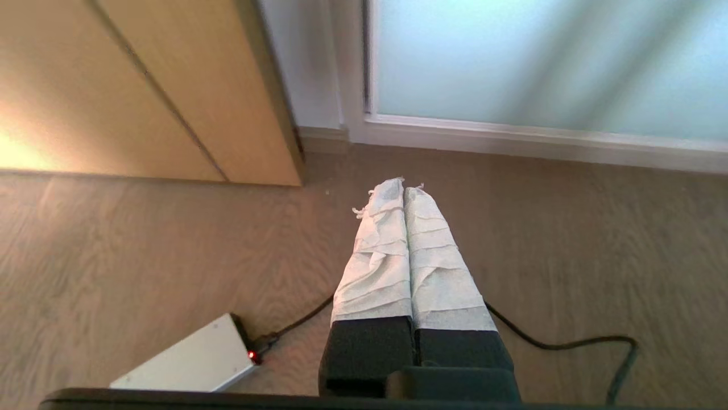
Along the camera's viewing axis, the white box at <188, 359> is 59.9 centimetres out.
The camera is separated from the spot at pixel <645, 127> by 71.4 centimetres.
Of the spot at pixel <50, 101> and the spot at pixel <499, 168>, the camera is closer to the spot at pixel <50, 101>.
The spot at pixel <538, 343> sits 66.0 centimetres from the camera.
The spot at pixel <157, 296> lies at a distance from the white box at <188, 359> of about 16.0 centimetres.
Relative to the camera, the spot at pixel <466, 114> sits at a depth of 73.1 centimetres.
By my estimate, the spot at pixel <157, 296> is 69.2 centimetres from the camera.
The spot at pixel <308, 220> has a depth from the camera of 75.4 centimetres.
